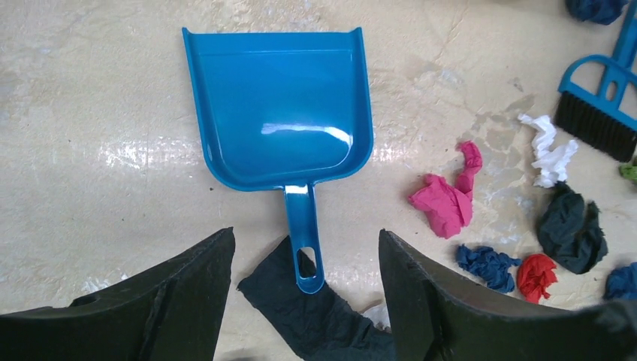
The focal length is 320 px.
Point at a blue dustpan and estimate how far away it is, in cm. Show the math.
Position in the image: (279, 113)
Opposite edges: (272, 32), (300, 289)
Size in pixels = √((300 - 272)² + (289 - 32)²) = 259 px
Physical size ≈ 18.2 cm
Distance from the camera = focal length × physical size / size in pixels = 320 × 18.2 / 259 = 22.5 cm
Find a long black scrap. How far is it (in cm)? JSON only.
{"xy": [315, 320], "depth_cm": 23.0}
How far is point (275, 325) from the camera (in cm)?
23.4
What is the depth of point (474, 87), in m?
0.27
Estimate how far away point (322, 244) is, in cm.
24.6
